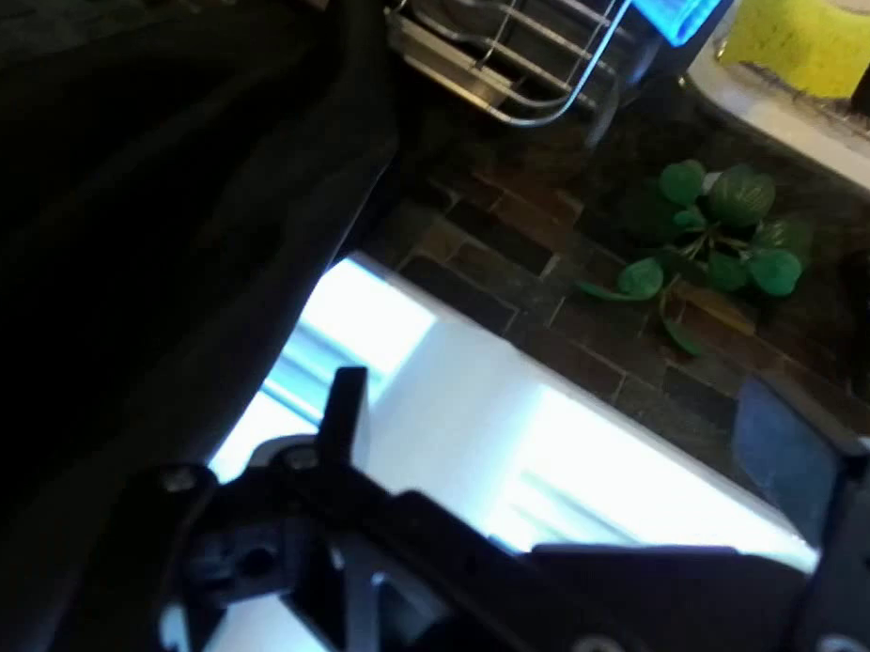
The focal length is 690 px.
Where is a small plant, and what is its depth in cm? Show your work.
Pixel: (697, 210)
Endpoints: (623, 203), (783, 296)
Apparent size = √((783 − 623)² + (296 − 203)²) = 185 px
Actual size ≈ 15.7 cm
Distance = focal length × actual size ÷ apparent size = 690 × 15.7 ÷ 185 = 58.6 cm
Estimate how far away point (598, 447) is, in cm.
48.7
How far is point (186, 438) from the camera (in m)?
0.320
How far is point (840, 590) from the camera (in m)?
0.077
